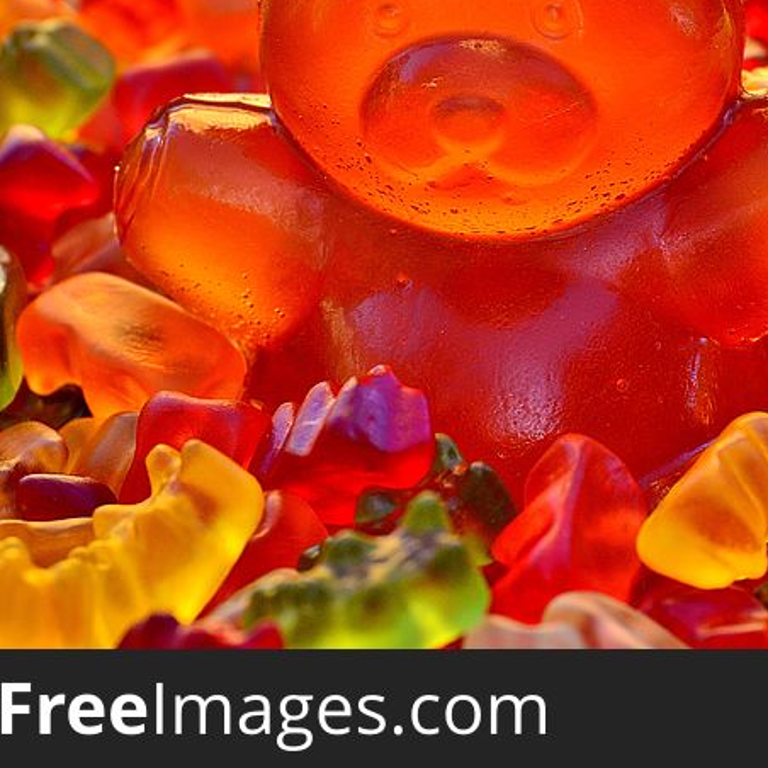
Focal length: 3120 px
How far from the camera would you say the large orange gummy bear near <505, 138> is? [cm] Return JSON.
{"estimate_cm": 18.7}
What distance is the point at <172, 225> from the camera at? [cm] Return JSON.
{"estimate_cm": 20.1}
Judge whether the yellow gummy bear near <112, 563> lies more than 33 centimetres away from the camera. Return JSON.
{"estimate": false}
distance camera the green gummy bear near <376, 588>
[cm] Return JSON.
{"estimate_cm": 17.9}
Taking 30 centimetres as the threshold, is the point at <99, 327> beyond it from the camera? Return JSON.
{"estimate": false}
What's the distance to the point at <240, 532> from the camera position? [cm] Return JSON.
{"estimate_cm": 19.0}
Please report the distance between the lens and the point at <714, 213>. [cm] Return JSON.
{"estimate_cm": 19.7}
How far apart, point to point, are the large orange gummy bear near <505, 138> and the yellow gummy bear near <112, 563>? [cm] Return JSON.
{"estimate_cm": 3.4}
